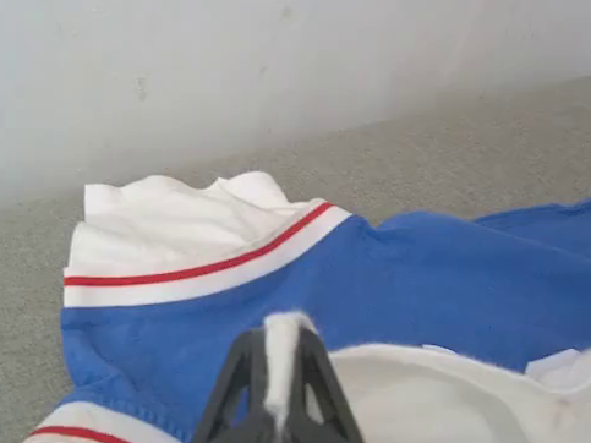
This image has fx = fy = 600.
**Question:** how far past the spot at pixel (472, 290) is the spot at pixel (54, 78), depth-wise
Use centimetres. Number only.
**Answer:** 12.7

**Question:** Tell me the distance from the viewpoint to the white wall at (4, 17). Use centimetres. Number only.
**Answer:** 40.1

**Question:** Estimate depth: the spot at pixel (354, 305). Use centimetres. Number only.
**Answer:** 30.2

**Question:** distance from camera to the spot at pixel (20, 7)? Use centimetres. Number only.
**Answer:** 40.1

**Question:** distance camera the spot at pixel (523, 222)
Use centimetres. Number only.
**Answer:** 36.6

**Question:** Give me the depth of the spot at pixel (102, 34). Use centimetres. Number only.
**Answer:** 44.1

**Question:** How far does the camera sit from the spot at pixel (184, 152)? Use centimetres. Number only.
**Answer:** 54.5

